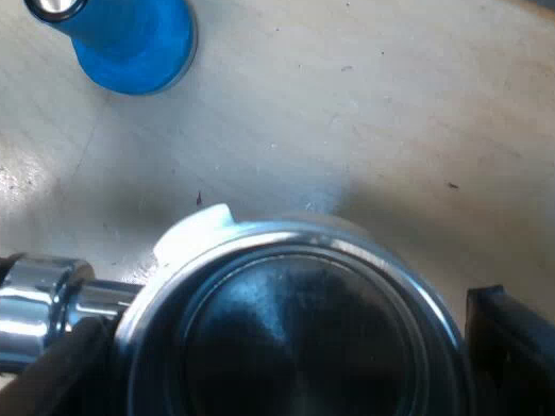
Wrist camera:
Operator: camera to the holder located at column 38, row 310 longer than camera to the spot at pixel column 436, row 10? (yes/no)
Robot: no
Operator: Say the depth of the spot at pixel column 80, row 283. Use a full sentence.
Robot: The spot at pixel column 80, row 283 lies at roughly 5.6 inches from the camera.
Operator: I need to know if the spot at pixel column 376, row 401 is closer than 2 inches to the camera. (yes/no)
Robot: no
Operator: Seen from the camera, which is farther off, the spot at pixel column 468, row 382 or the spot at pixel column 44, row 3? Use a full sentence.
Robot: Of the spot at pixel column 468, row 382 and the spot at pixel column 44, row 3, the more remote from the camera is the spot at pixel column 44, row 3.
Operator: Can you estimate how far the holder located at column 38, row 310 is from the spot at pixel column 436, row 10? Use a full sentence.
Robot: The Euclidean distance from the spot at pixel column 436, row 10 to the holder located at column 38, row 310 measures 7.5 inches.
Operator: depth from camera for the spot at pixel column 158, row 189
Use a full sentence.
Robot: The distance between the lens and the spot at pixel column 158, row 189 is 10.8 inches.
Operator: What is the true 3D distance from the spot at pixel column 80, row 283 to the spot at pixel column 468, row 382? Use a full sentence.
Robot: The Euclidean distance from the spot at pixel column 80, row 283 to the spot at pixel column 468, row 382 measures 3.2 inches.
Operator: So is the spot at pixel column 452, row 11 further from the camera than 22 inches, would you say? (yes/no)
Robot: no
